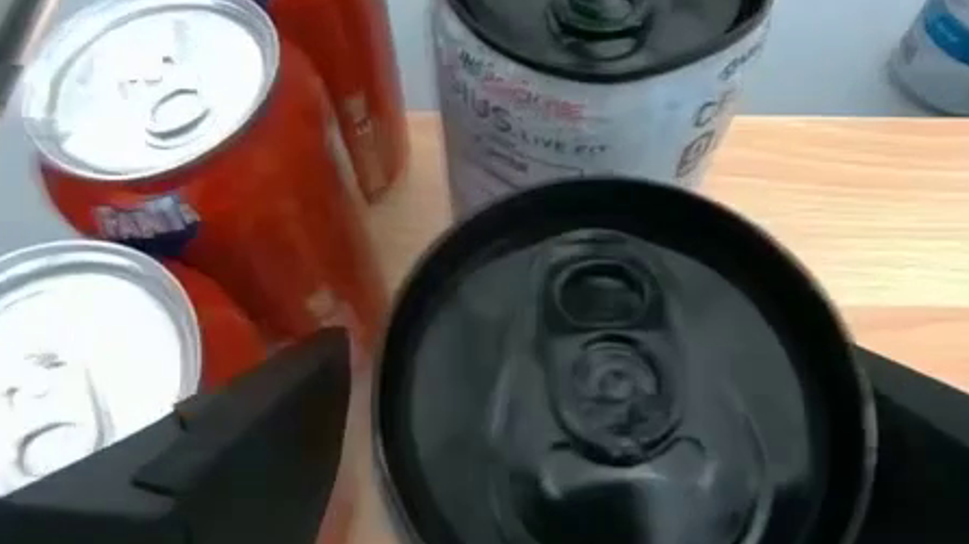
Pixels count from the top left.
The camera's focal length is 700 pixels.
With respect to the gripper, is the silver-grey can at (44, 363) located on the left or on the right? left
